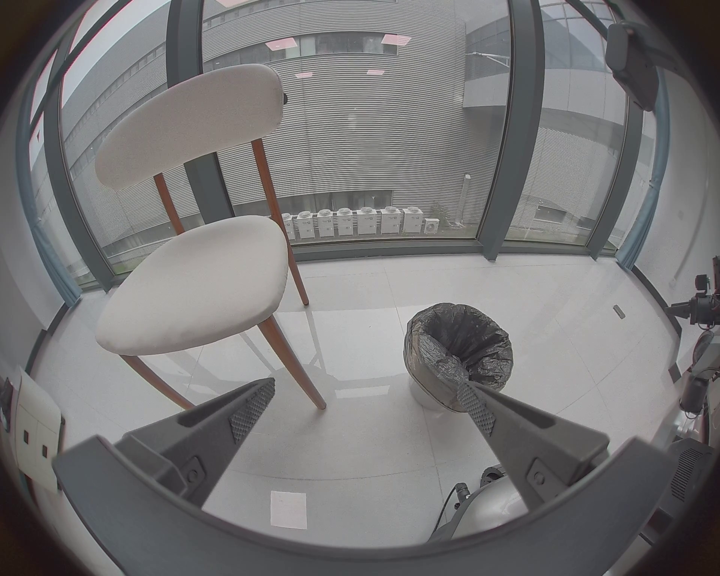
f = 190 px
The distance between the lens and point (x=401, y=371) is 57.6cm.
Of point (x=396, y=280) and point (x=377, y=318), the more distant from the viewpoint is point (x=396, y=280).
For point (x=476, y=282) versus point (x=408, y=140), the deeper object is point (x=476, y=282).
